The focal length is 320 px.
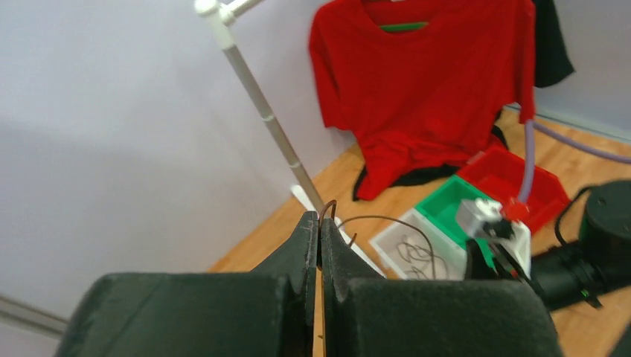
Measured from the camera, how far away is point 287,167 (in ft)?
2.829

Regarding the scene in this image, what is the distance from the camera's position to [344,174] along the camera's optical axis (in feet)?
2.975

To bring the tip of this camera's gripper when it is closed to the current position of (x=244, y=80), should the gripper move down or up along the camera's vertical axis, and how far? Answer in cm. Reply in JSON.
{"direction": "up", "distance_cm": 16.6}

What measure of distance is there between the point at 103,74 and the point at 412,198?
0.674 meters

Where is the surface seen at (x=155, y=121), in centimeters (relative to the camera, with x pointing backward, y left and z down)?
(-60.7, 31.4, -11.5)

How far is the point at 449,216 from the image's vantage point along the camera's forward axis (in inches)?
28.22

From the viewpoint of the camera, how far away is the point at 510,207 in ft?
0.963

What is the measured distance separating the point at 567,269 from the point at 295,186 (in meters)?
0.674

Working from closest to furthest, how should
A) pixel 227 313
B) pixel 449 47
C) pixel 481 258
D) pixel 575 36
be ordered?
pixel 227 313
pixel 481 258
pixel 449 47
pixel 575 36

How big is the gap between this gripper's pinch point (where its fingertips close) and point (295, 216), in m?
0.717

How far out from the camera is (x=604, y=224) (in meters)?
0.253

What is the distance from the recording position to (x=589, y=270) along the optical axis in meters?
0.298

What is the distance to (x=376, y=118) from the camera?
2.772ft

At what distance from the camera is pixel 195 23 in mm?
575

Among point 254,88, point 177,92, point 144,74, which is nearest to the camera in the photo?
point 254,88

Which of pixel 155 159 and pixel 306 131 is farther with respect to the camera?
pixel 306 131

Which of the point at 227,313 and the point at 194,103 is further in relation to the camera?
the point at 194,103

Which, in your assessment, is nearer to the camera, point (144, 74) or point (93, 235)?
point (144, 74)

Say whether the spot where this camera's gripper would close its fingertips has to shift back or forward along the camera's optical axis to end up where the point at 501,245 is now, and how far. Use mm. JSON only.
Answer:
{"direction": "forward", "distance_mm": 164}

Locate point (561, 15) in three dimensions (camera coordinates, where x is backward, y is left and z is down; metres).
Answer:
(-0.711, -0.538, -0.372)

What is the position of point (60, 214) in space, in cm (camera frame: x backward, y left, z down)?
(-57.5, 47.2, 5.9)

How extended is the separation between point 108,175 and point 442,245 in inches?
25.69

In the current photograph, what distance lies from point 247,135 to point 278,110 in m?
0.096

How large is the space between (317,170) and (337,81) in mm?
270

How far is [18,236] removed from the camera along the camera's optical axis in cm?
54.9

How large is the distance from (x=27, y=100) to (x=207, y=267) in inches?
20.73

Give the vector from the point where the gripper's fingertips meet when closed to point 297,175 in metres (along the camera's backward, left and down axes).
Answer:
(-0.475, 0.046, -0.031)
